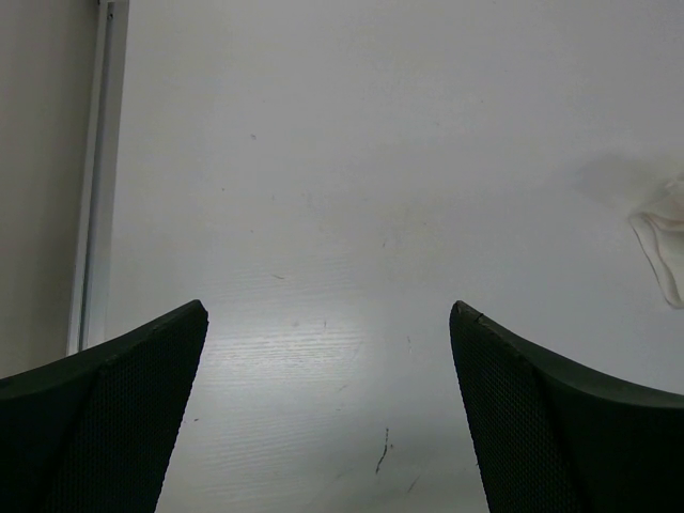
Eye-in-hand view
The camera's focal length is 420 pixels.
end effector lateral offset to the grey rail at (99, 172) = 27.6 centimetres left.
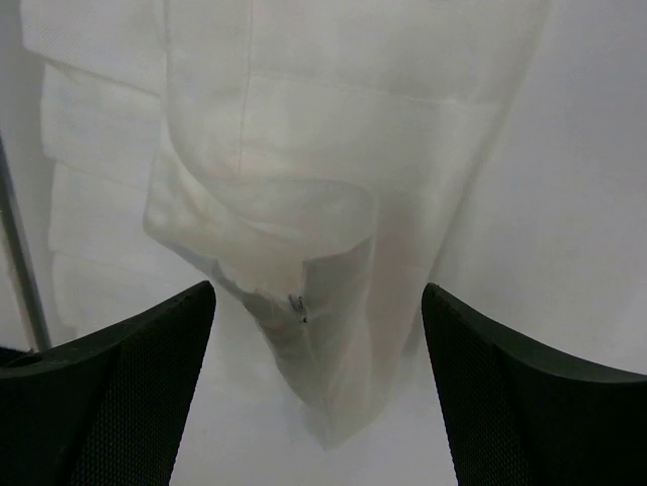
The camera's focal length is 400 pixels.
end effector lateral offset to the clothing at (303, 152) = 0.9 centimetres left.
